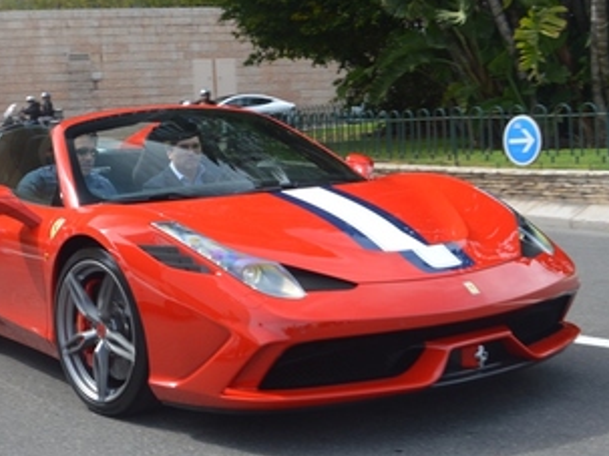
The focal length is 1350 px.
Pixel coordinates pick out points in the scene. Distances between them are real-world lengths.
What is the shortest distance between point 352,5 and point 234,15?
10.4 ft

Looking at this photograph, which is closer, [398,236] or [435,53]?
[398,236]

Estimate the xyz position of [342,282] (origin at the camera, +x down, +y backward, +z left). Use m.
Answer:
(0.20, -5.05, -0.14)

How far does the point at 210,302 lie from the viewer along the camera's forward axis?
502 cm

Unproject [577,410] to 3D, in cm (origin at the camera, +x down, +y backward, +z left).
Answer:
(73, -548, -109)

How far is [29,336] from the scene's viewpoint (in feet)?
20.6

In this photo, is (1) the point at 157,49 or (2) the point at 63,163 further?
(1) the point at 157,49

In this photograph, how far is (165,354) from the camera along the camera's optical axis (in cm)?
521

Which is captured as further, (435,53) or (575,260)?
(435,53)

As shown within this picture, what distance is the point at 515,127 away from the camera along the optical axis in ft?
47.3

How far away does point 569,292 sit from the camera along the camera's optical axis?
5.60 metres

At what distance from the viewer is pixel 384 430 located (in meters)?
5.26

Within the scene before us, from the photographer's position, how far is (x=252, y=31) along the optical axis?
24537 millimetres

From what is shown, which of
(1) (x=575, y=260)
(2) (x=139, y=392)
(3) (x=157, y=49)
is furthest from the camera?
(3) (x=157, y=49)

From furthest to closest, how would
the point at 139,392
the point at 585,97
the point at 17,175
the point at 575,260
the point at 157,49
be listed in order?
the point at 157,49, the point at 585,97, the point at 575,260, the point at 17,175, the point at 139,392

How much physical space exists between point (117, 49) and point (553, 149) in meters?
35.8

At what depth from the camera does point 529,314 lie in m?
5.39

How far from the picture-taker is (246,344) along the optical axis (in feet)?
16.0

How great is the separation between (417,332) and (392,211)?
0.88 m

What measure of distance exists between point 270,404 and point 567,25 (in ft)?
46.8

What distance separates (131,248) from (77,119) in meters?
1.48

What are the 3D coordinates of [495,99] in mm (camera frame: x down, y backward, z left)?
(-1706, -17940, -2525)

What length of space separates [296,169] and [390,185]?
0.49 metres
